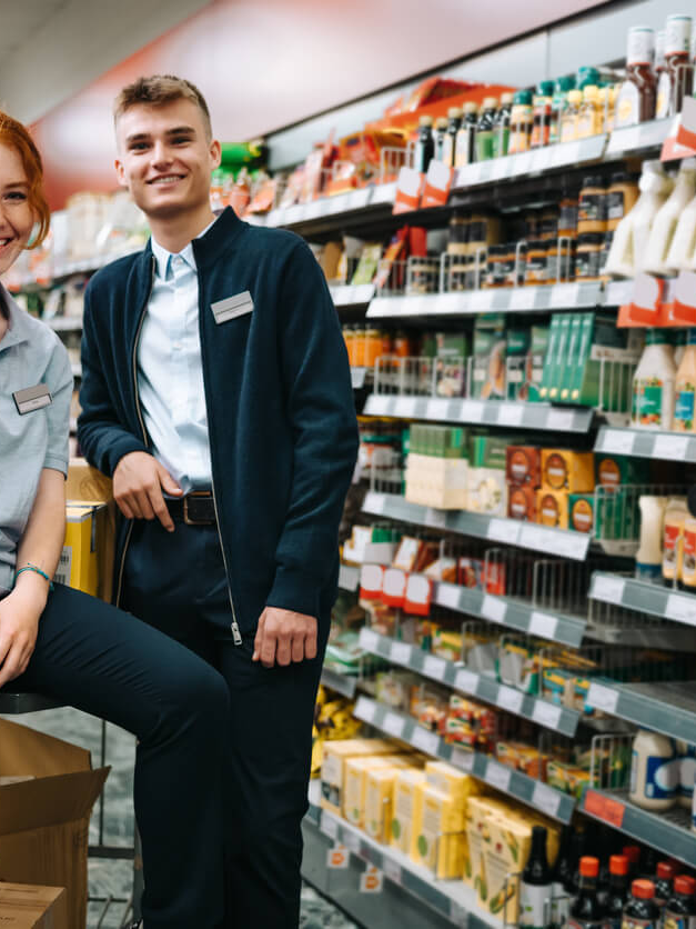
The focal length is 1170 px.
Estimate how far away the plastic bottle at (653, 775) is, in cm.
273.6
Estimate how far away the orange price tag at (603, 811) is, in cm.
271.3
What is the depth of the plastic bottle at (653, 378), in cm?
269.7
